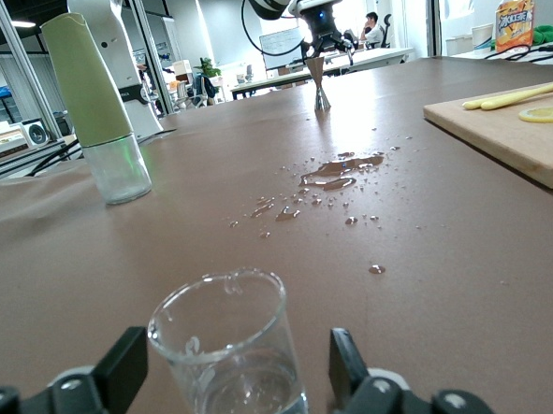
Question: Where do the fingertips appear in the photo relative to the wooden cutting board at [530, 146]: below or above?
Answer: below

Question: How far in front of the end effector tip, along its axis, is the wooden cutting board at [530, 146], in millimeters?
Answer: approx. 155 mm

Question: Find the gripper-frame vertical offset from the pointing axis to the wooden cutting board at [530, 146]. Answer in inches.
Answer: up: 3.8 in

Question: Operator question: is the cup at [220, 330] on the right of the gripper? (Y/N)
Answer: N

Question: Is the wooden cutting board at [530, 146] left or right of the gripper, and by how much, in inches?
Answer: right: 9.5 in

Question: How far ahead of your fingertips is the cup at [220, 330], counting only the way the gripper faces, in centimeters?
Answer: approx. 1.6 cm

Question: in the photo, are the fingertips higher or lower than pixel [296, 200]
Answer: lower

